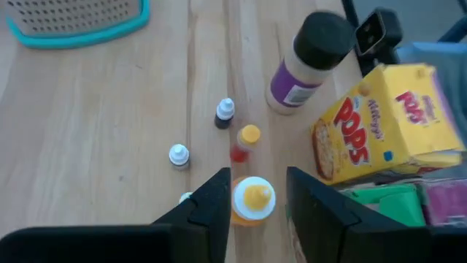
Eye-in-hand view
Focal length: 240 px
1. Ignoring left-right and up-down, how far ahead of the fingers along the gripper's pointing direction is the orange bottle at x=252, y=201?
Roughly 0.022 m
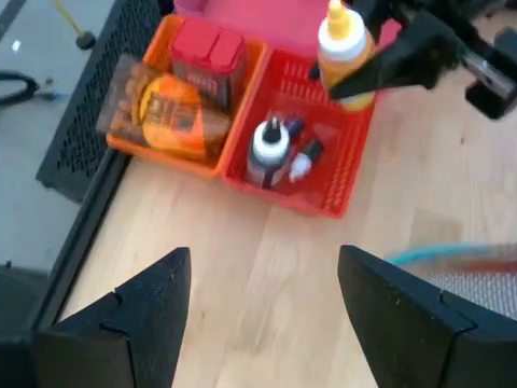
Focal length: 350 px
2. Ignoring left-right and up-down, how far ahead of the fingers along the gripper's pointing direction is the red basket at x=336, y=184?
Roughly 0.221 m
